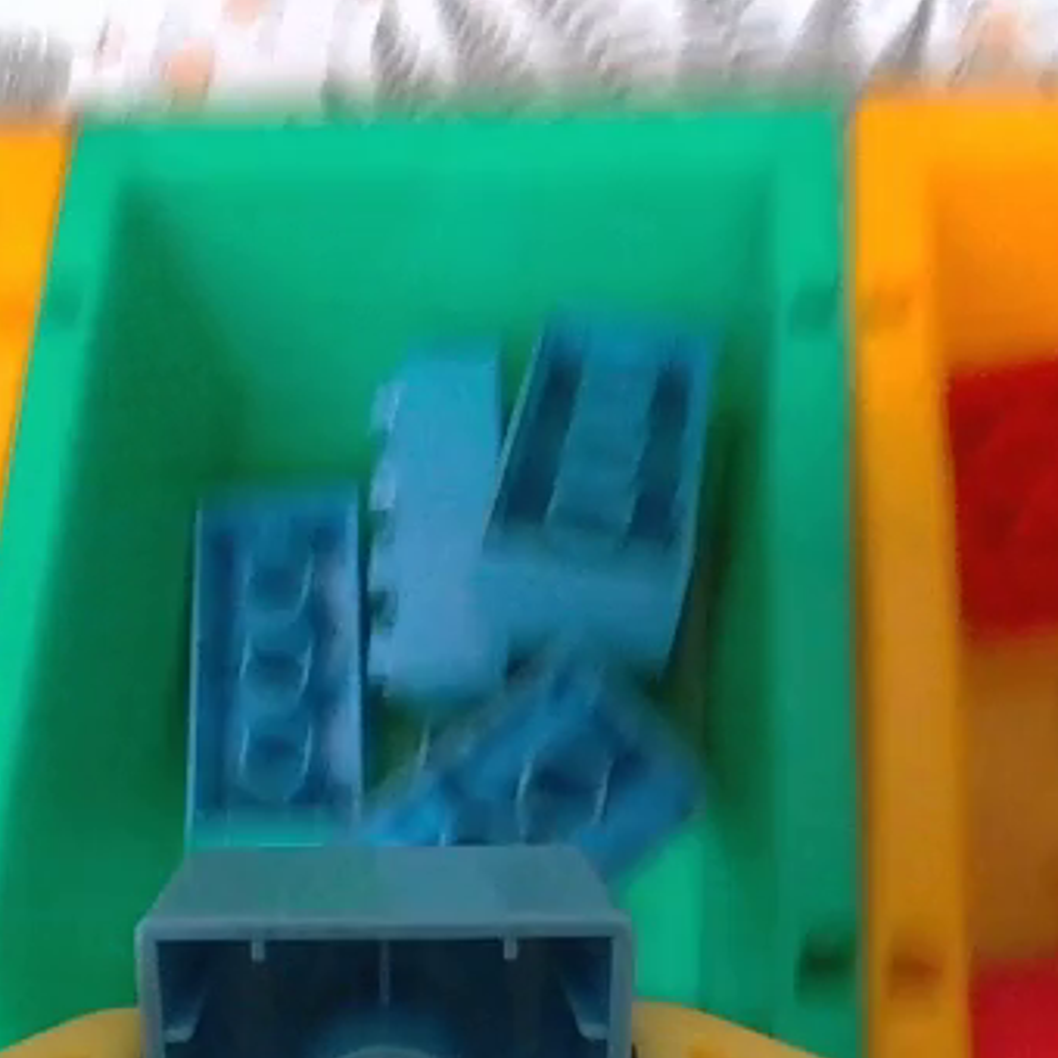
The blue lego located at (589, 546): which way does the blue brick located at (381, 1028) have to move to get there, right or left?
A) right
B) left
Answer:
A
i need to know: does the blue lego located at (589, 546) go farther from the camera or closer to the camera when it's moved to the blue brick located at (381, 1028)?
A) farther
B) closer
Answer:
B
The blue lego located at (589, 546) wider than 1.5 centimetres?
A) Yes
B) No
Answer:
A
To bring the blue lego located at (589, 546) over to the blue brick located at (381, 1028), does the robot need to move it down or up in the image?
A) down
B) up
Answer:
A
